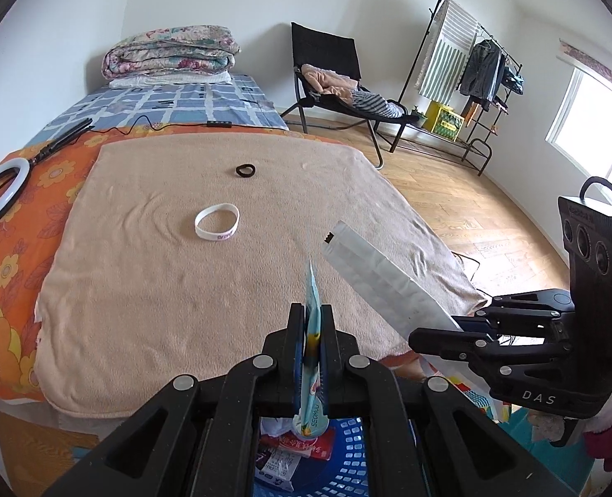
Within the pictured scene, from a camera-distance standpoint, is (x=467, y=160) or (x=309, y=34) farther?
(x=467, y=160)

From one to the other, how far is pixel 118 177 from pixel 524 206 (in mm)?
3232

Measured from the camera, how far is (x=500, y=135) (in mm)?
2014

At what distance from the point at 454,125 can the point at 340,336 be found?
2.34 m

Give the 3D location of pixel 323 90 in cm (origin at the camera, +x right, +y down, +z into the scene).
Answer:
(8.6, -79.8, 111.3)

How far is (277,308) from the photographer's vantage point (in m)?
0.27

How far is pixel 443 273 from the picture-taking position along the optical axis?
0.40m

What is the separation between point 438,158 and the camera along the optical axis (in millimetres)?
2096

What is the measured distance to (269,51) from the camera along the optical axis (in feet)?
4.48

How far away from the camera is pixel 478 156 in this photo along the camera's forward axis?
7.560 ft

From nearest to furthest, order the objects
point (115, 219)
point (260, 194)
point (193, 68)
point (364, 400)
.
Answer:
point (364, 400)
point (115, 219)
point (260, 194)
point (193, 68)

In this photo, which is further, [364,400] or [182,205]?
[182,205]

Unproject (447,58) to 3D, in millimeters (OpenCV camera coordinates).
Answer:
(1080, -1456, 1319)

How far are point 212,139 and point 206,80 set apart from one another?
0.88 m

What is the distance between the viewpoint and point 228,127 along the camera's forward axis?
589mm

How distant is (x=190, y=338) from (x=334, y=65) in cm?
175.2

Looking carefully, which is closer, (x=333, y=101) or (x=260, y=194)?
(x=260, y=194)

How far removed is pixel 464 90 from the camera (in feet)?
5.43

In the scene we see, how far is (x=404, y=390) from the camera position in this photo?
0.07m

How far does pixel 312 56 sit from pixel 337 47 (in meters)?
0.27

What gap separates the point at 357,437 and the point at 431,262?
0.33m

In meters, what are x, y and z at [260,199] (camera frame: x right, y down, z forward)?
(-0.071, -0.077, 0.391)

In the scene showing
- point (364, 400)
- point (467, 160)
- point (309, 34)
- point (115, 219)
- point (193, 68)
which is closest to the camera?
point (364, 400)
